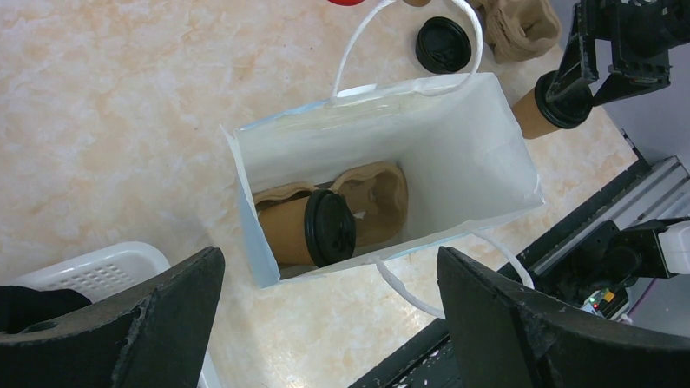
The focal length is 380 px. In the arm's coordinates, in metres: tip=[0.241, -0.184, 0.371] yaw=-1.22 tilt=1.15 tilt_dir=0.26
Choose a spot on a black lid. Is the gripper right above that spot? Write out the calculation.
Black lid: pixel (329, 217)
Where the gripper would land: (274, 295)
Gap right in the picture ≈ 0.047 m
Gap up in the picture ≈ 0.077 m
Picture right, in the arm's axes = (cos(yaw), sin(yaw)) = (cos(-1.22), sin(-1.22)) = (0.344, -0.939)
Picture up, in the arm's axes = (-sin(yaw), cos(yaw)) = (0.939, 0.344)
Move = gap right × picture right + gap up × picture up = 0.047 × (0.344, -0.939) + 0.077 × (0.939, 0.344) = (0.088, -0.018) m
Goal = tip + move = (0.241, -0.184) + (0.088, -0.018) = (0.329, -0.202) m
Distance to move = √(0.088² + (-0.018)²) = 0.090 m
Lined up (within 0.02 m)? 0.090 ≥ 0.02, so no
